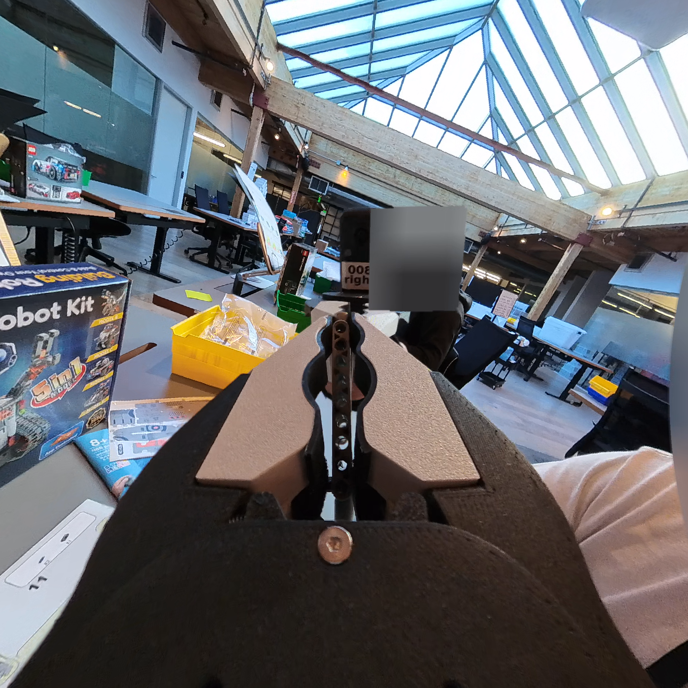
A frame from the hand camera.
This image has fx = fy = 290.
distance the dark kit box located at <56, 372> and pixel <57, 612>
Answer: 0.22 m
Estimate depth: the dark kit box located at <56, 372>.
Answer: 0.31 m
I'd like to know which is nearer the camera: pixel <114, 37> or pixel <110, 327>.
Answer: Pixel <110, 327>
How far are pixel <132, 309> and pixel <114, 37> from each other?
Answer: 5.77 m
